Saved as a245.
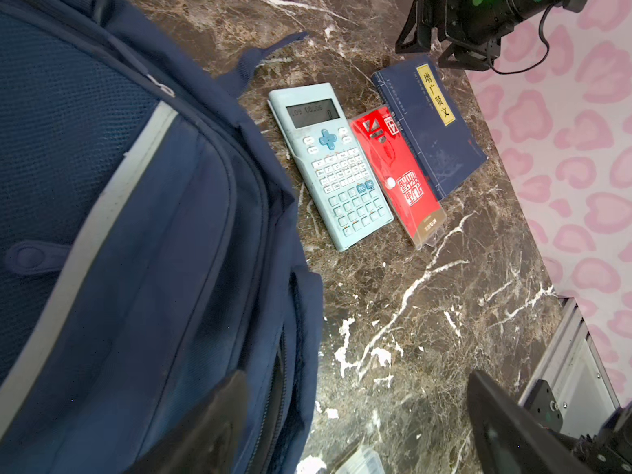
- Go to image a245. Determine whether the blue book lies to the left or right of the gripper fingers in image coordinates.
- Right
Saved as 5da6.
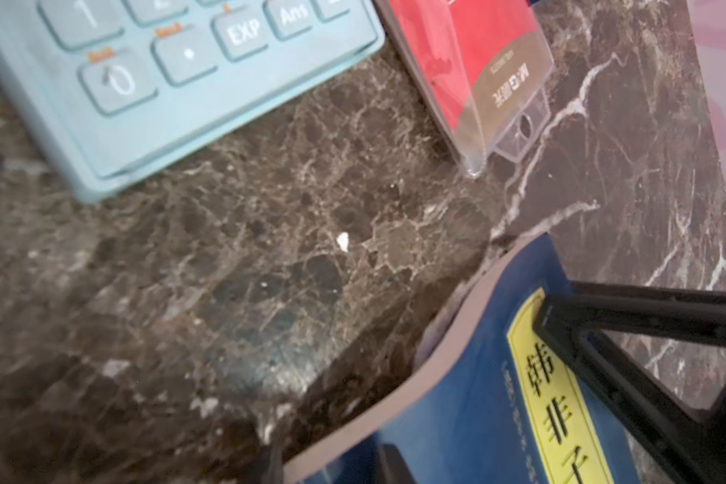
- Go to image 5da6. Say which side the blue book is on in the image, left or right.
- Right
